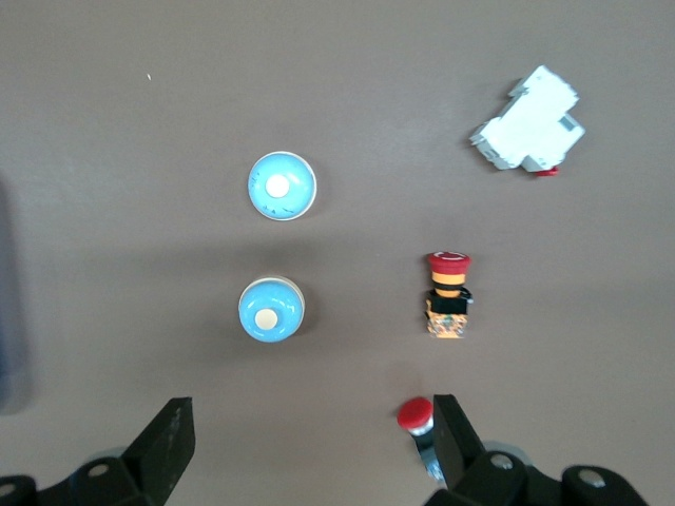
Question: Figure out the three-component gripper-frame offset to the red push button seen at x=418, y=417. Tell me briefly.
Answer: It's 0.089 m to the right, 0.125 m down and 0.217 m forward.

